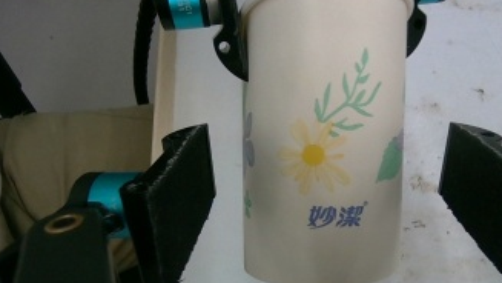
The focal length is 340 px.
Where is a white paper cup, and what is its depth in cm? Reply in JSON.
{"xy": [326, 23], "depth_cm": 7.9}
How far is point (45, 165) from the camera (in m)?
0.315
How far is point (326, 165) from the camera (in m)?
0.083
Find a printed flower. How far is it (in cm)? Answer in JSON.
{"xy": [309, 159], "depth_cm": 8.3}
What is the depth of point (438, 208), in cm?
23.5
